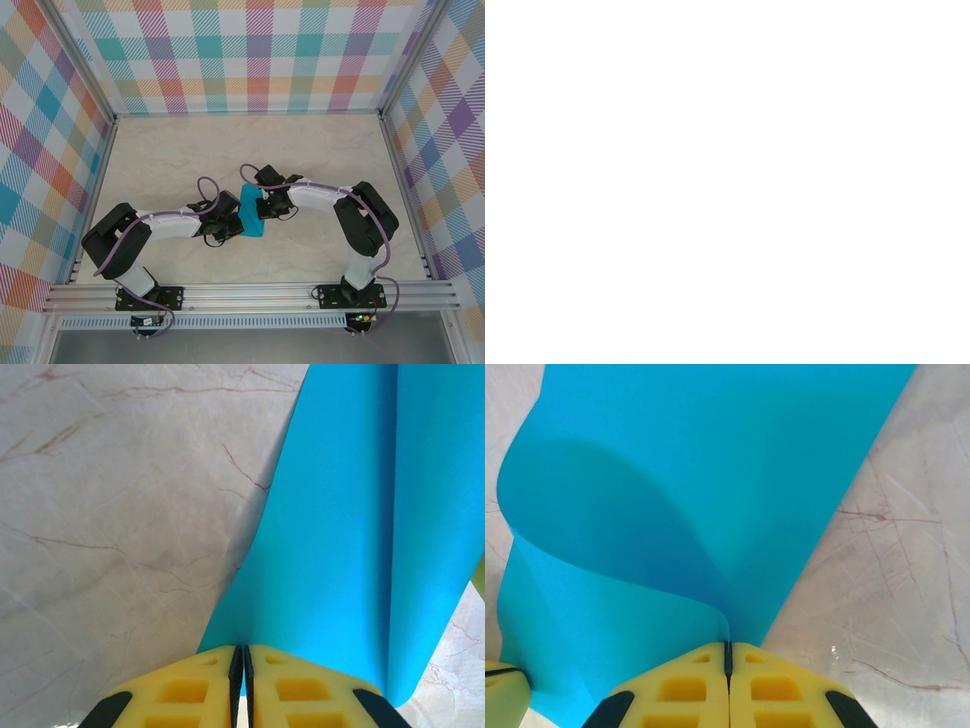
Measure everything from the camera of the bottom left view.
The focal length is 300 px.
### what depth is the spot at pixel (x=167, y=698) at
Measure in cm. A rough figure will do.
approximately 7 centimeters

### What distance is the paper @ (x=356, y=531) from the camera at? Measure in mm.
approximately 94 millimeters

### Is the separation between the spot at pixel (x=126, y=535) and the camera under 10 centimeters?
yes

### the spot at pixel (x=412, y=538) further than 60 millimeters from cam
yes

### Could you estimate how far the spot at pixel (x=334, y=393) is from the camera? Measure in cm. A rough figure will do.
approximately 8 centimeters

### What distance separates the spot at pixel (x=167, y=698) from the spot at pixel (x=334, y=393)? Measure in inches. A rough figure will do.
approximately 3 inches

